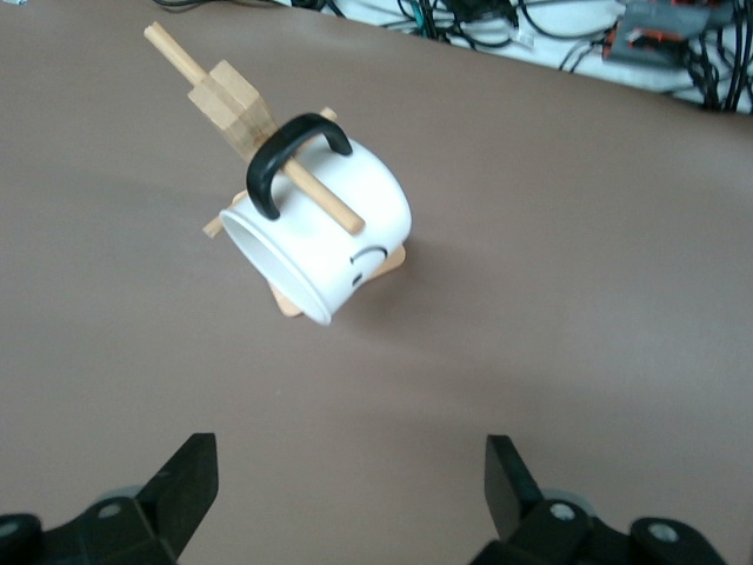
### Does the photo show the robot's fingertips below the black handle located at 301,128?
Yes.

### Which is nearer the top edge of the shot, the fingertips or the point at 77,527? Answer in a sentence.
The fingertips are closer to the top edge than the point at 77,527.

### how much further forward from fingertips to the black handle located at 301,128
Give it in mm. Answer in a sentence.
Looking down the gripper's axis, the fingertips are behind the black handle located at 301,128 by 67 millimetres.

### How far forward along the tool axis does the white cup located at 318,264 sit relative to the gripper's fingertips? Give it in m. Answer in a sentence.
For the fingertips to be even with the white cup located at 318,264, the arm must advance 0.10 metres.

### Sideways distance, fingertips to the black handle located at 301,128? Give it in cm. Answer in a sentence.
The arm's lateral step to align the jaws with the black handle located at 301,128 is 3 centimetres left.

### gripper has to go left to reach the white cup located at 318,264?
yes

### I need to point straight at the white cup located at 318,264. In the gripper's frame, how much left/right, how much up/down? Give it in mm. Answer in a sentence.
To center the white cup located at 318,264 on the tool axis, the gripper moves 24 millimetres left and 67 millimetres up.

